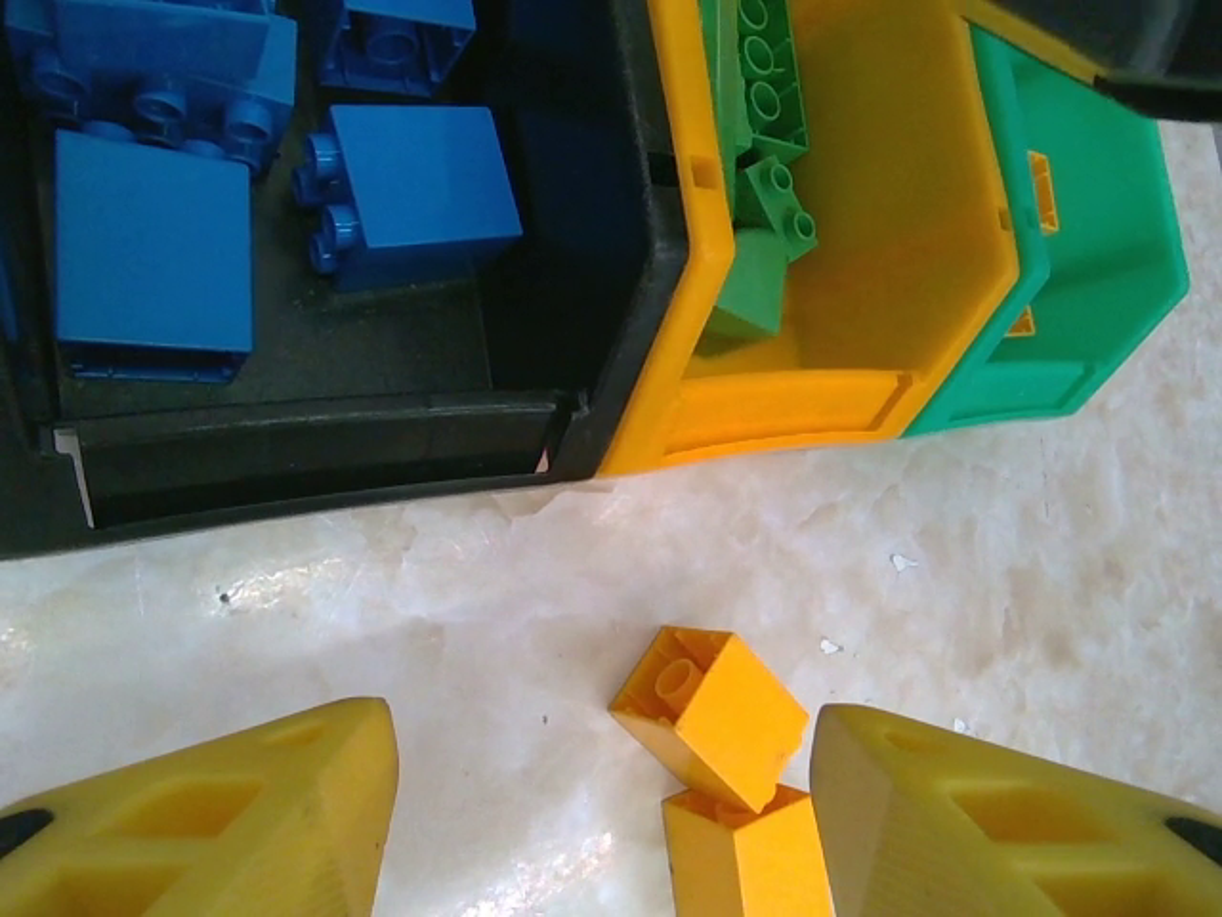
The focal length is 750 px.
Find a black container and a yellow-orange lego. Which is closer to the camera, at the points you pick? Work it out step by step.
Black container: pixel (163, 453), depth ≈ 12.9 cm
Yellow-orange lego: pixel (701, 702), depth ≈ 19.6 cm
Depths: 12.9 < 19.6
Closer to the camera: black container
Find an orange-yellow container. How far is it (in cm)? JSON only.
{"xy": [909, 268], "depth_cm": 23.2}
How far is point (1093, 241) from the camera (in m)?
0.296
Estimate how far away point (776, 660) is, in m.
0.253
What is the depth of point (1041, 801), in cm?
7.0
